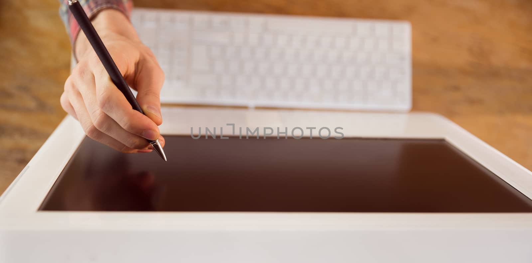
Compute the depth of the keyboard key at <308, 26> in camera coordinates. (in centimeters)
Approximately 61.6 cm.

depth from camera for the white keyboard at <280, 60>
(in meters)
0.611 m from the camera.

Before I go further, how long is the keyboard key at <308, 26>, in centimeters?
around 11.1 cm

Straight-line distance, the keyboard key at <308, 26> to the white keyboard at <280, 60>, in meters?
They're about 0.058 m apart.

